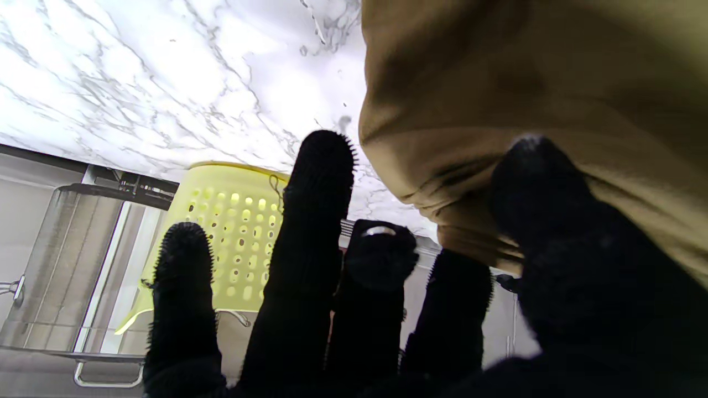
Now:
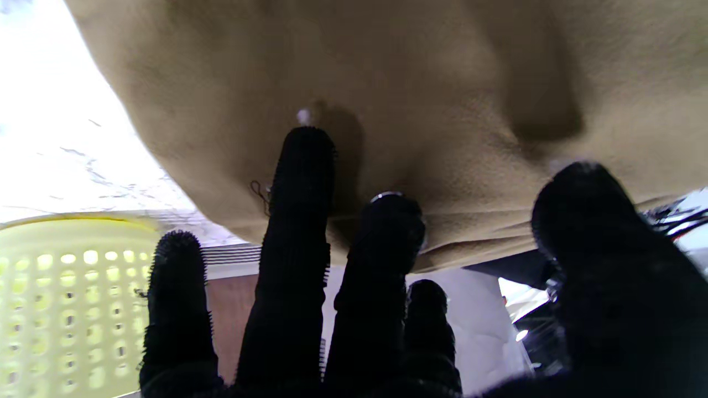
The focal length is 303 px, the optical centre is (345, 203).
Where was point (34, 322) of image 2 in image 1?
[220, 239]
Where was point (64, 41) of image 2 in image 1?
[335, 76]
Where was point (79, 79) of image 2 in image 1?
[327, 97]
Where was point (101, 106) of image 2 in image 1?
[328, 114]
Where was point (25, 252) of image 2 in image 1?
[225, 188]
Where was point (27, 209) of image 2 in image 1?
[235, 158]
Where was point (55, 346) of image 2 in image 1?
[229, 261]
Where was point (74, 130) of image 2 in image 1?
[300, 123]
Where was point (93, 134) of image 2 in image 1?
[309, 128]
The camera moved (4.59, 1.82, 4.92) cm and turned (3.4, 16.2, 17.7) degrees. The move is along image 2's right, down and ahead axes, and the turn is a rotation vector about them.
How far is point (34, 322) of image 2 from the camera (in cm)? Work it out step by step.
Match in image 1: (220, 239)
Lens distortion: too large to triangulate
Estimated depth ≈ 24.3 cm
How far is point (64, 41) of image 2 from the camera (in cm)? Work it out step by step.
Match in image 1: (335, 76)
Lens distortion: small
With the camera's turn undone = (335, 76) rotated by (-3.4, -16.2, -17.7) degrees = (210, 112)
Disparity in x = 210 - 64 = 146 px
Pixels from centre = 210 - 345 = -135 px
Depth = (focal length * move right - pixels from centre * move ahead) / disparity = (303 * 4.59 - (-135) * 4.92) / 146 = (1390.77 - (-664.2)) / 146 = 2054.97 / 146 = 14.1 cm
